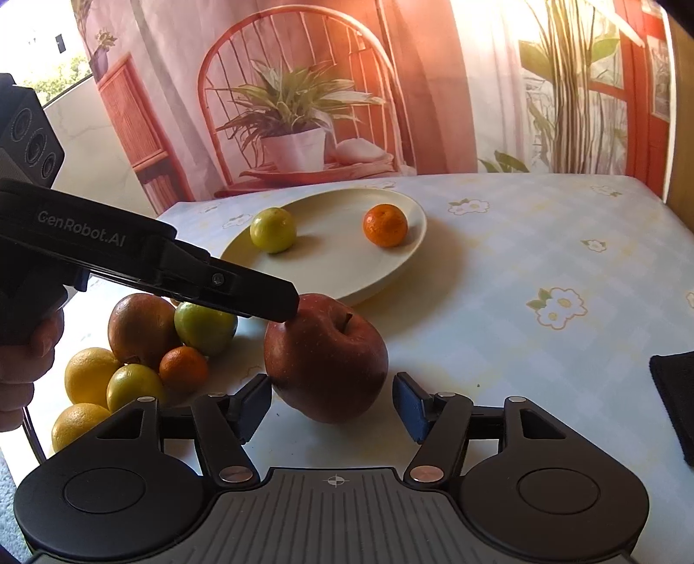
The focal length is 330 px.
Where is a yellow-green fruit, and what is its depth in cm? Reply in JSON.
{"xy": [273, 229], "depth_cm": 30.3}
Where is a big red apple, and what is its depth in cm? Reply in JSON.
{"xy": [326, 358], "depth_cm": 12.2}
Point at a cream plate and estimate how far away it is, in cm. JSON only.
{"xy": [343, 278], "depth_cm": 26.4}
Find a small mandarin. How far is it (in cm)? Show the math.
Pixel: (385, 226)
Edges: (362, 226), (408, 226)
Size in the image = 408 - 362 = 46 px
Physical size ≈ 4.0 cm
Depth = focal length * physical size / size in the image = 330 * 4.0 / 46 = 28.7 cm
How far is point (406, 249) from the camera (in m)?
0.266
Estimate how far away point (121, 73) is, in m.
0.502
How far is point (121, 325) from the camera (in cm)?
20.7
